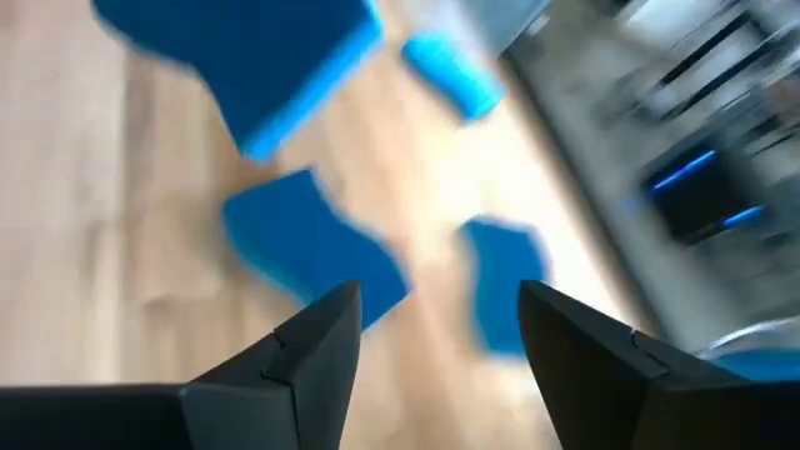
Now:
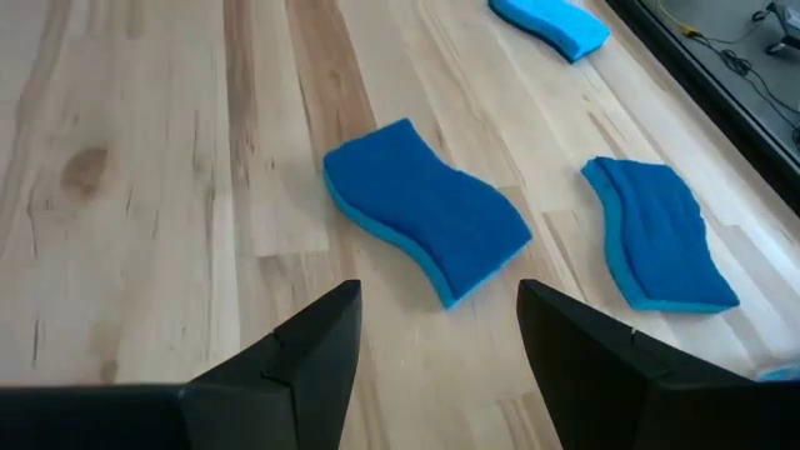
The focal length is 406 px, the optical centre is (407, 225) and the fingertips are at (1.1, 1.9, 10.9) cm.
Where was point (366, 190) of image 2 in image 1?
[263, 240]
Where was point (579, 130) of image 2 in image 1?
[465, 189]
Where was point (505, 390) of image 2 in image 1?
[371, 434]
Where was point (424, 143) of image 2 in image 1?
[321, 194]
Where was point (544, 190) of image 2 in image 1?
[426, 246]
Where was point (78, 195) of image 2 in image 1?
out of view
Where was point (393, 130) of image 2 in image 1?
[293, 179]
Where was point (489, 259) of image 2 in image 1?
[372, 309]
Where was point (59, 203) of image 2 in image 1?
out of view
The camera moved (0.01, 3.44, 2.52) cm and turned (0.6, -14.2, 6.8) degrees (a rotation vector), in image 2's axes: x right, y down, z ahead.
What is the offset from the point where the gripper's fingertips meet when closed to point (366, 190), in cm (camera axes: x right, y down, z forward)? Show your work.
Same point in image 1: (263, 240)
Lens distortion: small
With the camera's turn undone = (263, 240) rotated by (-0.6, 14.2, -6.8) degrees = (372, 254)
Parallax in y = 254 - 190 = 64 px
Pixels from centre = 254 - 225 = 29 px
Depth = (focal length × move down - pixels from centre × move ahead) / parallax = (406 × 3.44 - 29 × 2.52) / 64 = (1396.64 - 73.08) / 64 = 1323.56 / 64 = 20.7 cm
Right of the camera = (x - centre x) × depth / focal length = (366 - 407) × 20.7 / 406 = -2.1 cm
Down from the camera = (y - centre y) × depth / focal length = (190 - 225) × 20.7 / 406 = -1.8 cm
From the fingertips = (right, down, depth) - fingertips = (-2.1, -1.8, 20.7) - (1.1, 1.9, 10.9) = (-3.2, -3.7, 9.8) cm
If I closed now, would that point be between the fingertips? no
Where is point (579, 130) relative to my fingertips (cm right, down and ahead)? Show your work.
Same point in image 1: (465, 189)
Lens distortion: small
With the camera's turn undone = (465, 189) rotated by (-0.6, 14.2, -6.8) degrees = (568, 178)
Parallax in y = 178 - 130 = 48 px
Pixels from centre = 178 - 225 = -47 px
Depth = (focal length × move down - pixels from centre × move ahead) / parallax = (406 × 3.44 - (-47) × 2.52) / 48 = (1396.64 - (-118.44)) / 48 = 1515.08 / 48 = 31.6 cm
Right of the camera = (x - centre x) × depth / focal length = (579 - 407) × 31.6 / 406 = 13.4 cm
Down from the camera = (y - centre y) × depth / focal length = (130 - 225) × 31.6 / 406 = -7.4 cm
From the fingertips = (right, down, depth) - fingertips = (13.4, -7.4, 31.6) - (1.1, 1.9, 10.9) = (12.3, -9.3, 20.7) cm
If I closed now, would that point be between the fingertips? no
